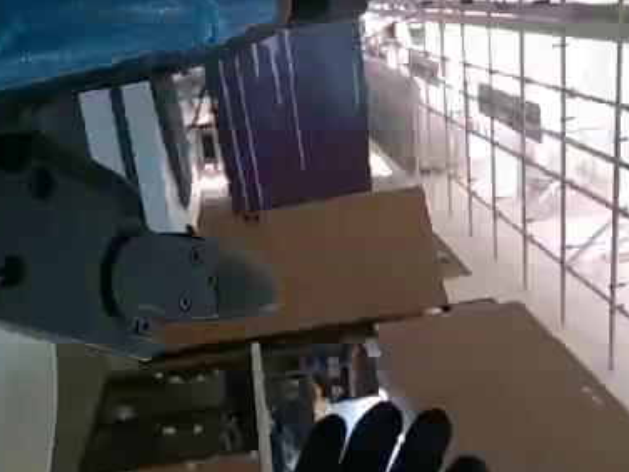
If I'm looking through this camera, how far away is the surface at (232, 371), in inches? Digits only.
127.5
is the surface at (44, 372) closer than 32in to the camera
yep
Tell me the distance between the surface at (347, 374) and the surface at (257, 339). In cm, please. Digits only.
50.7
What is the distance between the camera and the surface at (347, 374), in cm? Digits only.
324.3
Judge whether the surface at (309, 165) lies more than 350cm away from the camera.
nope
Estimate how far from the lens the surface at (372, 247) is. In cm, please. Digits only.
358.3
